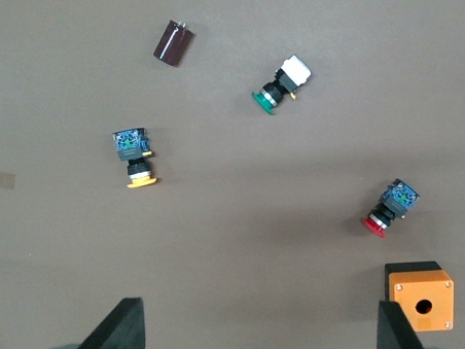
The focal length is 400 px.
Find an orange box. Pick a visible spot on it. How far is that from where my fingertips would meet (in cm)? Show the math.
Where the fingertips would meet: pixel (264, 309), depth: about 16.4 cm
Orange box: pixel (422, 286), depth: about 51.6 cm
Forward = object depth - fingertip depth = 51.6 - 16.4 = 35.2 cm
Right of the fingertips: about 18.2 cm
Down from the fingertips: about 10.0 cm
Distance = sqrt(forward^2 + right^2 + down^2) = sqrt(35.2^2 + 18.2^2 + 10.0^2) = 40.9 cm
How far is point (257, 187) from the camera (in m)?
0.562
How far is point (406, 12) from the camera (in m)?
0.515
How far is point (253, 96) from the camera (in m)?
0.518
